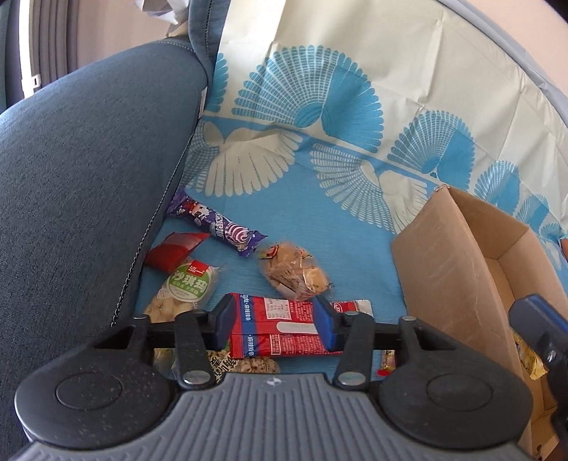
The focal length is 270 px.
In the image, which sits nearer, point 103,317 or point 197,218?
point 103,317

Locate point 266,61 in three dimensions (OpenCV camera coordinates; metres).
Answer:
(-0.016, -0.269, 0.340)

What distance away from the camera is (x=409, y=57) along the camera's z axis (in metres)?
0.37

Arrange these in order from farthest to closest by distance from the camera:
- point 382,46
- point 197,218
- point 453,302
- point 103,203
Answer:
point 382,46 → point 197,218 → point 453,302 → point 103,203

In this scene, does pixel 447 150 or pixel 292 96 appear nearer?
pixel 292 96

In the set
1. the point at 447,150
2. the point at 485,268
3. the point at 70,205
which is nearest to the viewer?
the point at 70,205

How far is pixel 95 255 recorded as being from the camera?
0.14 meters

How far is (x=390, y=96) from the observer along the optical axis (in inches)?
15.99

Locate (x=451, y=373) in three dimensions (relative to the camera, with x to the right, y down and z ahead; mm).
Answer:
(48, 38, 54)

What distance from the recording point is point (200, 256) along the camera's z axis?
283 millimetres

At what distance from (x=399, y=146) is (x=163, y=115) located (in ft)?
1.36

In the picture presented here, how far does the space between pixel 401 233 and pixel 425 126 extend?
0.26 metres

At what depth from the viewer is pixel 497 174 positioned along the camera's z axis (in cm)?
51.5

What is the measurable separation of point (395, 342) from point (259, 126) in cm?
37.3

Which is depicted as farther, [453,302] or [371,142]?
[371,142]

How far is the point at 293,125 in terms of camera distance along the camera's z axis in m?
0.39

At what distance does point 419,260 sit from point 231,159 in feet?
0.95

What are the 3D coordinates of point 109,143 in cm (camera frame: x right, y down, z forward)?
(-12.7, -7.2, 16.2)

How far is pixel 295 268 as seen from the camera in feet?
0.80

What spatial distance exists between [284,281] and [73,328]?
185 mm

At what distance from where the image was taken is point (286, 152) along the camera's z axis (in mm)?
407

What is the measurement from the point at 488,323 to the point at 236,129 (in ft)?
1.36

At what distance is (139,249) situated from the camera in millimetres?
232
